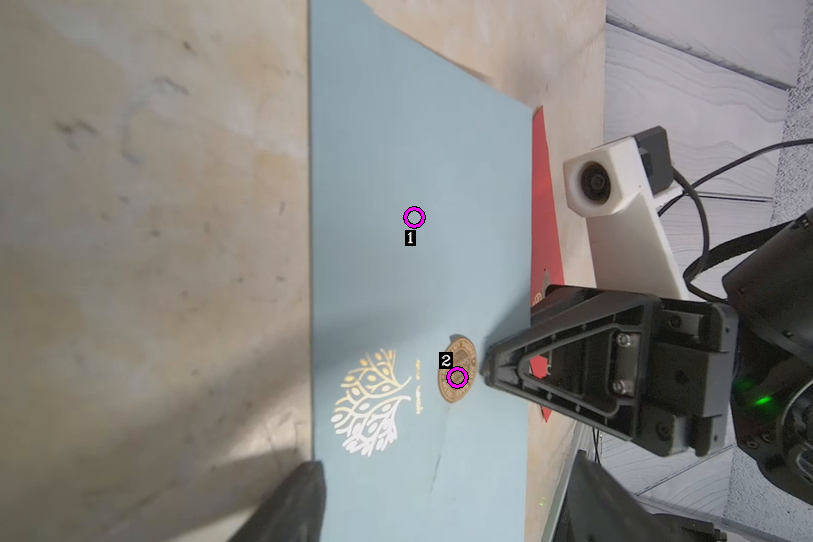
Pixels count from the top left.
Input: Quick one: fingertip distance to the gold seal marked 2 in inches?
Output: 1.7 inches.
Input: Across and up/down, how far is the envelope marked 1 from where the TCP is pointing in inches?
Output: Left by 0.3 inches, then up by 2.0 inches.
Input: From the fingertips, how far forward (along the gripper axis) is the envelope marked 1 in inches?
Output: 2.0 inches.
